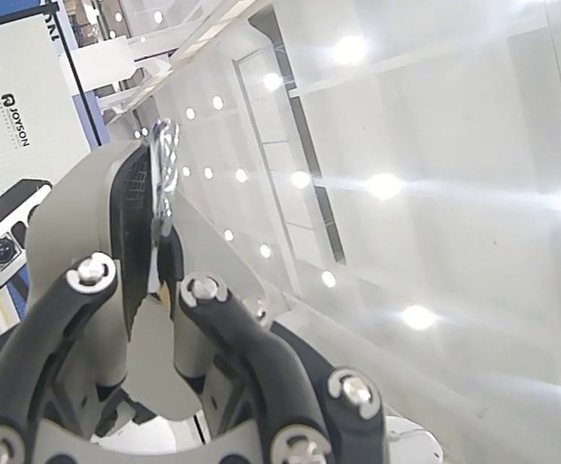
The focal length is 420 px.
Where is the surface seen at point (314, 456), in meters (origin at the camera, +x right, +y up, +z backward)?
(0.005, -0.038, -0.079)

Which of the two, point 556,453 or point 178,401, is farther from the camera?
point 556,453

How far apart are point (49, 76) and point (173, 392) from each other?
7.892 ft

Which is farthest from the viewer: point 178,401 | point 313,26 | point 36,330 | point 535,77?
point 313,26

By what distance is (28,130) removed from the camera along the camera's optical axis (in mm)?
2012

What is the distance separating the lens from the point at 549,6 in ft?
9.47

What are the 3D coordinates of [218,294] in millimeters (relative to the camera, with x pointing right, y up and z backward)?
(-16, -16, -110)

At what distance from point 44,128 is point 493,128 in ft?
10.84

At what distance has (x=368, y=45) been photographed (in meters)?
4.21

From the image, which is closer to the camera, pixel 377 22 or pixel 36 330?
pixel 36 330

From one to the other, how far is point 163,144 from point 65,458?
10.1 centimetres

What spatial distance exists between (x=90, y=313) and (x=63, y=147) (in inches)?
94.09

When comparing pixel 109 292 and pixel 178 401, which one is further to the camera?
pixel 178 401

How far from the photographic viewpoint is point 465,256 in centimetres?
469.6

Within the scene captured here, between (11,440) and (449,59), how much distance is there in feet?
13.56

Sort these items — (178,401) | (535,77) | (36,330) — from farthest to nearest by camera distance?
1. (535,77)
2. (178,401)
3. (36,330)

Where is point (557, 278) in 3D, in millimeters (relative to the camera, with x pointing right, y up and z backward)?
(2124, -350, -3934)

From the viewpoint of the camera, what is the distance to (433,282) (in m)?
5.24

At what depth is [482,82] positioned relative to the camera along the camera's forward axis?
352.4cm

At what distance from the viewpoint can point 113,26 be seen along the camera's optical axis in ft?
22.46

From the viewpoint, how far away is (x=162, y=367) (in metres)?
0.15

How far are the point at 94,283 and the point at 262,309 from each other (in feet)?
0.14

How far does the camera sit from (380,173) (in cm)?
493.5
